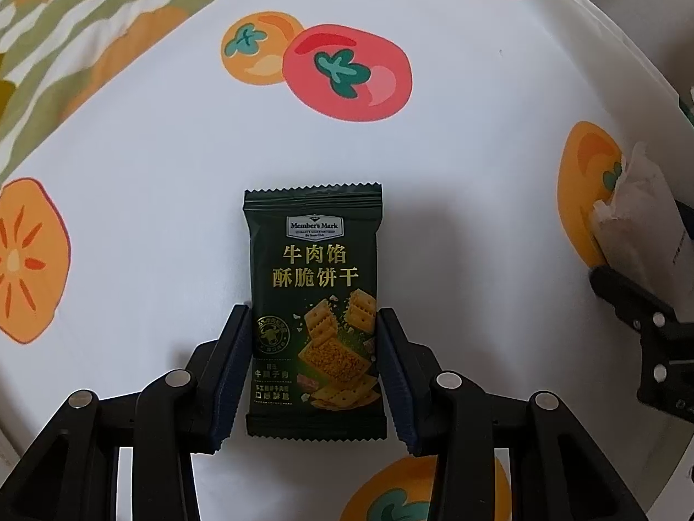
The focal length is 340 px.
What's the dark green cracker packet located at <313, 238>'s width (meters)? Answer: The true width of the dark green cracker packet located at <313, 238> is 0.042m.
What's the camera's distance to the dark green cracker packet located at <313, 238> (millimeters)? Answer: The dark green cracker packet located at <313, 238> is at a depth of 117mm.
